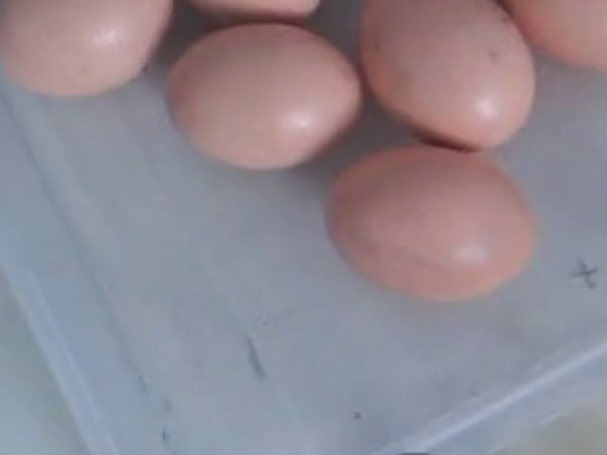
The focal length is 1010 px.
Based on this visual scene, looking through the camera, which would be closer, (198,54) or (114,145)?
(198,54)

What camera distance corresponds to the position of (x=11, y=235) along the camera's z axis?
33.9cm

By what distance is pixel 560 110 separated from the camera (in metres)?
0.326

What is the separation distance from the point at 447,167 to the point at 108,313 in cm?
12.4

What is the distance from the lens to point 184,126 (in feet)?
0.980

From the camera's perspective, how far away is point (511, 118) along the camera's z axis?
285 mm

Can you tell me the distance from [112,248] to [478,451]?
0.134m

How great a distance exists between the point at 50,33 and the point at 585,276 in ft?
0.583

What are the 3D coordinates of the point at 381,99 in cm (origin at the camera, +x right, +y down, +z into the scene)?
(2.2, -3.7, 29.4)

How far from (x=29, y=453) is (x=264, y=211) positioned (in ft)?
0.363

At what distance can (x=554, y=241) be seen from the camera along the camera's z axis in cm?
32.0

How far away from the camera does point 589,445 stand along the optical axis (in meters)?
0.311

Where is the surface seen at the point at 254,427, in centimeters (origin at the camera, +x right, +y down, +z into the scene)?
(-1.6, 6.4, 32.1)

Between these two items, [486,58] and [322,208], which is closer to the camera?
[486,58]

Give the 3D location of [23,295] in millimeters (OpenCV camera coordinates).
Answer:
(-94, 23, 336)

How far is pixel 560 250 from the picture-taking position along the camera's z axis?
319 mm

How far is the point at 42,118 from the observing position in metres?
0.344

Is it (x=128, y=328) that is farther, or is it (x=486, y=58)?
(x=128, y=328)

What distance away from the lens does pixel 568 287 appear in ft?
1.041

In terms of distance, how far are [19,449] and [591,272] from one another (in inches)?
7.54

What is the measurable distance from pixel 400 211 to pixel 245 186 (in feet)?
0.241
